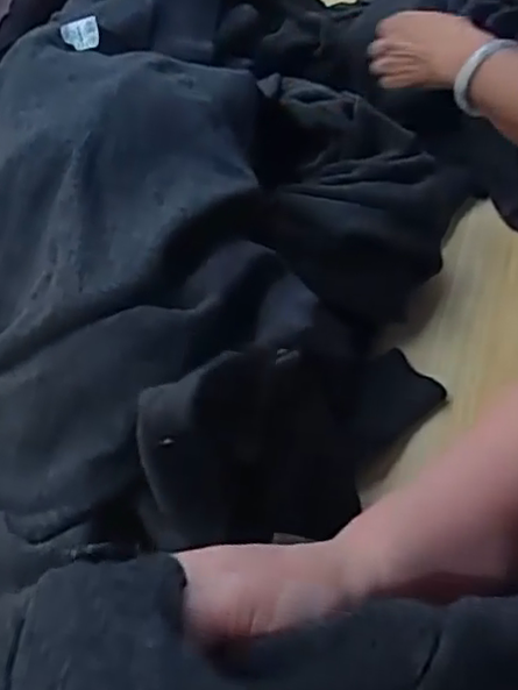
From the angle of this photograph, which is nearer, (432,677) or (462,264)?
(432,677)

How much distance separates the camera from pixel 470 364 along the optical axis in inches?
33.19

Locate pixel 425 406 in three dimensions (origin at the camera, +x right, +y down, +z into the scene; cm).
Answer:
(16.3, 5.9, 78.3)

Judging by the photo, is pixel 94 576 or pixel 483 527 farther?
pixel 483 527

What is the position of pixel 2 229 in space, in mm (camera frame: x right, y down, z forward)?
(-239, -107, 654)

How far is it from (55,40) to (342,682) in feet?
2.287

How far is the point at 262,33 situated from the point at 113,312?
0.514m

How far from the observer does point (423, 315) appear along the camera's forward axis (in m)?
0.851

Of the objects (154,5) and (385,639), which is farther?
(154,5)

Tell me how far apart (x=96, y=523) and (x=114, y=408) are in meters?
0.085

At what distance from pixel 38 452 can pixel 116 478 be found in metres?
0.064

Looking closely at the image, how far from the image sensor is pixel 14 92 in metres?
0.678

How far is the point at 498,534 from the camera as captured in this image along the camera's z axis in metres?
0.337

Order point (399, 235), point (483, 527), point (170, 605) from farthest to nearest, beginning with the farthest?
point (399, 235) > point (483, 527) > point (170, 605)

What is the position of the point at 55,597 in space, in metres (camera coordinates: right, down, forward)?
(-0.062, 0.076, 0.224)

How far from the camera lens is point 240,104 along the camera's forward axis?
0.735 metres

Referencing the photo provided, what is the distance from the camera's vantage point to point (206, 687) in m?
0.203

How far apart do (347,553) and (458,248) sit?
2.152 ft

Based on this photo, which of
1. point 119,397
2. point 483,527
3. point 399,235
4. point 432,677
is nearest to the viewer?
point 432,677

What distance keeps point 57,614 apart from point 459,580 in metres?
0.169

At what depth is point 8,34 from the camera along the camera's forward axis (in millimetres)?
1443

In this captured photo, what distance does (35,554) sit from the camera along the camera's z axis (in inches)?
20.57

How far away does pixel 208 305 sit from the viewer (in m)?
0.588
